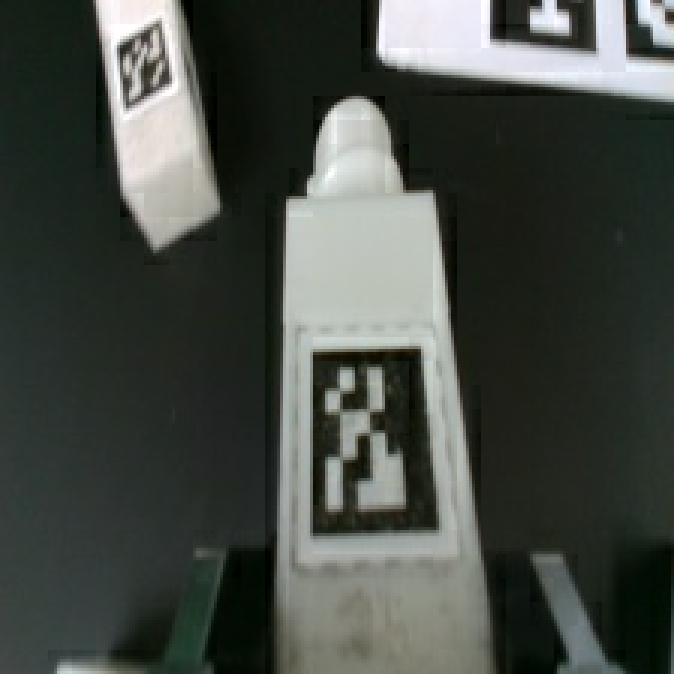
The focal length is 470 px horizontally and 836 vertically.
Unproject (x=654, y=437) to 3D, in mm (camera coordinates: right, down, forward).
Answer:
(123, 23, 187)

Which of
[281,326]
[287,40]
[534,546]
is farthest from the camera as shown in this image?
[287,40]

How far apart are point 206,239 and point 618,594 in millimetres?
185

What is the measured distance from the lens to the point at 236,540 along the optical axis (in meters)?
0.189

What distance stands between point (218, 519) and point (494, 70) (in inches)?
6.56

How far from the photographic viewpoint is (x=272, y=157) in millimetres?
219

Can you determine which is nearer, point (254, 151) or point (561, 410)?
point (561, 410)

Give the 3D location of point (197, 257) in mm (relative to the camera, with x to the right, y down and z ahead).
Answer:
(-64, -19, 212)

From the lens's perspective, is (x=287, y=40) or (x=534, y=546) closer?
(x=534, y=546)

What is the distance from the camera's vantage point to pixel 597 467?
7.34 inches

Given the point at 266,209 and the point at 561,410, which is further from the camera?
the point at 266,209

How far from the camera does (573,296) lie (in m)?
0.199

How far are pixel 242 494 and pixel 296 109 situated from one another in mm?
102

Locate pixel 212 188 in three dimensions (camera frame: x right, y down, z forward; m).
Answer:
(-0.056, -0.035, 0.206)

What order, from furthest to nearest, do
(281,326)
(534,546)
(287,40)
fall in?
(287,40) > (281,326) > (534,546)

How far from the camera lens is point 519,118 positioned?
0.216 metres

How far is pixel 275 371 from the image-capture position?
20.0cm

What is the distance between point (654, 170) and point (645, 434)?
68 millimetres

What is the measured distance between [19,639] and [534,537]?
20.2cm

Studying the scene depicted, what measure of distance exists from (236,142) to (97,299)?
0.072 m

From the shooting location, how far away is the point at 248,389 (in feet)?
0.655

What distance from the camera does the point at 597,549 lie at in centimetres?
18.1

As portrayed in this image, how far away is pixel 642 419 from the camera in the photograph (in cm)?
18.9
